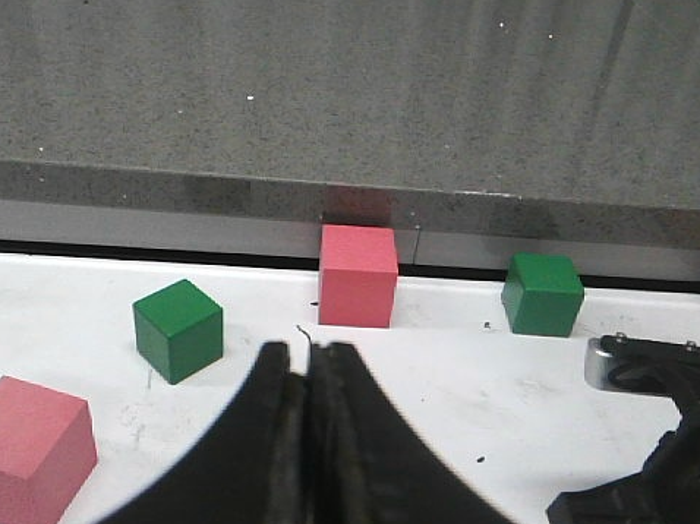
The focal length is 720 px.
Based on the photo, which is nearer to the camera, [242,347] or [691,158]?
[242,347]

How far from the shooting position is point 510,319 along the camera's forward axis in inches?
24.18

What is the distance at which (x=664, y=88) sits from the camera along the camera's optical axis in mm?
819

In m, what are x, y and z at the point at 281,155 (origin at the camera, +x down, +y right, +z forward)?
(-0.092, -0.059, 0.619)

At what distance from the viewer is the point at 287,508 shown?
0.238ft

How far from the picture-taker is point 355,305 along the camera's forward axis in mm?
579

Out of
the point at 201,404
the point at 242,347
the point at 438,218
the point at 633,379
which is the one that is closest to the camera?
the point at 633,379

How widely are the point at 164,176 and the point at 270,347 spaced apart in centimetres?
49.2

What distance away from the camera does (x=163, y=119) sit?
2.138 feet

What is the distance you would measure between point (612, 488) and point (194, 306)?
0.300 meters

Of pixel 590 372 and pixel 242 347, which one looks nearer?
pixel 590 372

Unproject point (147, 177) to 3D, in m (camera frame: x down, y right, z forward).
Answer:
(-0.070, -0.168, 0.585)

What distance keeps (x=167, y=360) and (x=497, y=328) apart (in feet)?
0.894

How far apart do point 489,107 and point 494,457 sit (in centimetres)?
37.5

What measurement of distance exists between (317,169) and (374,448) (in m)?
0.532

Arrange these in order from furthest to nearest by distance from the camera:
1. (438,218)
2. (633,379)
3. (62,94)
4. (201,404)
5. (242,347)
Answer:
(62,94) → (438,218) → (242,347) → (201,404) → (633,379)

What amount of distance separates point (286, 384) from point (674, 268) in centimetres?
63.2

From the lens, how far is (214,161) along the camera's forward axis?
59.9 cm

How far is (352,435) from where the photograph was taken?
8.9cm

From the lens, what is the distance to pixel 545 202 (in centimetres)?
60.6

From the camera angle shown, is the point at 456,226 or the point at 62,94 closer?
the point at 456,226

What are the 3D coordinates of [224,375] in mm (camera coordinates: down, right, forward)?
(85, -94, 539)

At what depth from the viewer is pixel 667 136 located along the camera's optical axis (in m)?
0.718
